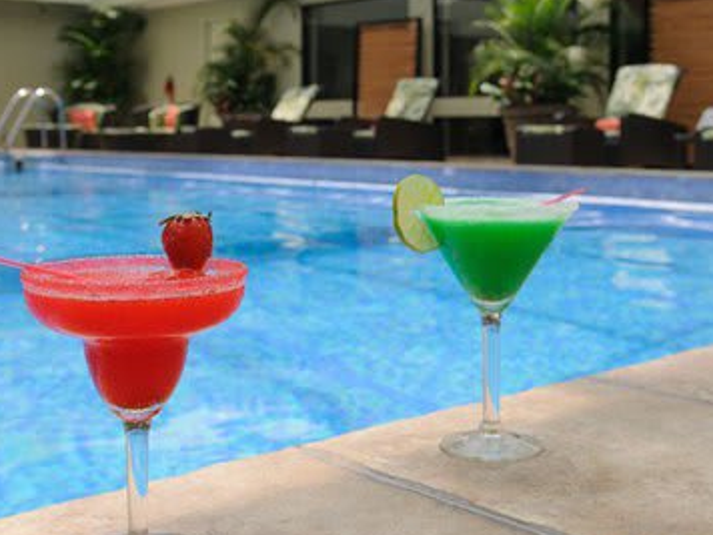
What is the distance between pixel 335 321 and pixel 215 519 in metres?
2.98

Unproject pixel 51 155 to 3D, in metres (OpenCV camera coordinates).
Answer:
(-4.09, -1.50, 14.75)

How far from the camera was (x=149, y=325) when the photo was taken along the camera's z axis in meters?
0.88

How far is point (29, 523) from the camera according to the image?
43.4 inches

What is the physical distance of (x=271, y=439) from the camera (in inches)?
108

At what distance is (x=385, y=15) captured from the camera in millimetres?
15198

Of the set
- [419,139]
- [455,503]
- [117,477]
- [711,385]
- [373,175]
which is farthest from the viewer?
[419,139]

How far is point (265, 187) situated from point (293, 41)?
5.83 metres

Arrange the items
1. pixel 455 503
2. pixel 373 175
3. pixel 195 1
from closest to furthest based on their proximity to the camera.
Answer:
1. pixel 455 503
2. pixel 373 175
3. pixel 195 1

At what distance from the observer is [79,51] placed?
19.9 metres

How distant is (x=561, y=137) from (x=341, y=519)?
29.8 ft

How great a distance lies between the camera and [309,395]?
3105 mm

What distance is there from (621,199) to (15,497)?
21.6 ft

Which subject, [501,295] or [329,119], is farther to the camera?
[329,119]

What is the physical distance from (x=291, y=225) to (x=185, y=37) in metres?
11.8

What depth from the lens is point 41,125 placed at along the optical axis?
18.8m

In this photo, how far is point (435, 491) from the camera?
46.1 inches

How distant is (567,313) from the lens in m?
4.16

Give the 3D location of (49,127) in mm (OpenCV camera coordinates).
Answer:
(-4924, -2248, 17625)

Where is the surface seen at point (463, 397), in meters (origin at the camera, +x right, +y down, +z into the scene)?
(0.29, 0.35, 3.05)

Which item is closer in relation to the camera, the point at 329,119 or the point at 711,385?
the point at 711,385

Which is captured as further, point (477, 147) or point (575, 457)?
point (477, 147)

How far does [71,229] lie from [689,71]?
7.44m
